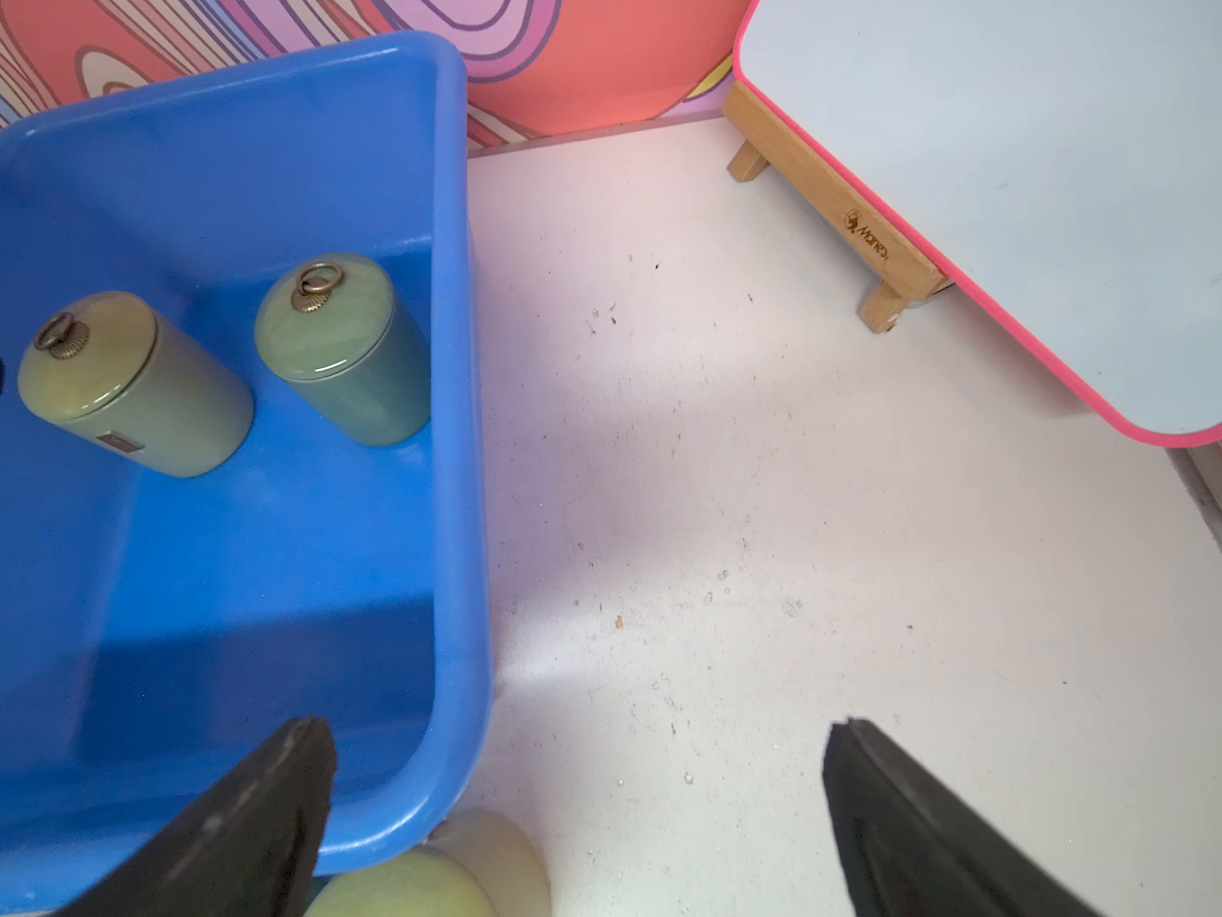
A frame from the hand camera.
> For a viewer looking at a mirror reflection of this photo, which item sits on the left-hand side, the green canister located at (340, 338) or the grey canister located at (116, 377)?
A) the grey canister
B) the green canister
B
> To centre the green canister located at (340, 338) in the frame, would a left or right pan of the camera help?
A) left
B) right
A
